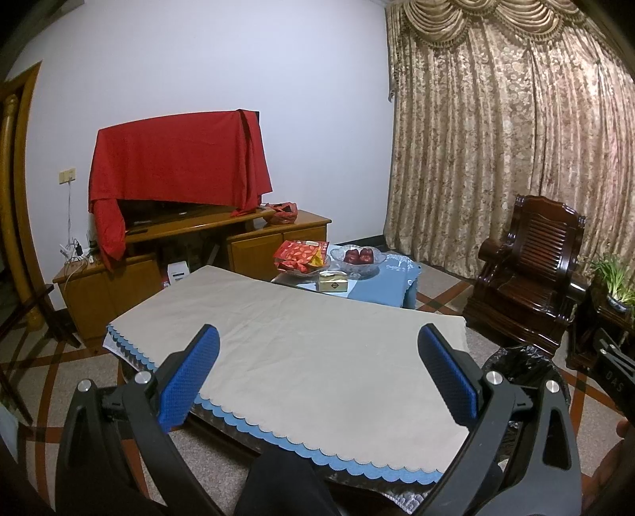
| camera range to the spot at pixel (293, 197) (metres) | 2.16 |
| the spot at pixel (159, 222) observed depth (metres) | 1.31 |
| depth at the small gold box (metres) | 1.00 |
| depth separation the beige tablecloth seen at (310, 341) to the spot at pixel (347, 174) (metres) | 1.70 |
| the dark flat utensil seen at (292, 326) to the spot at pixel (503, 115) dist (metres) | Dark flat utensil not visible |
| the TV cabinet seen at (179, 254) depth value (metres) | 1.48 |
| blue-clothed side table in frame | YES |
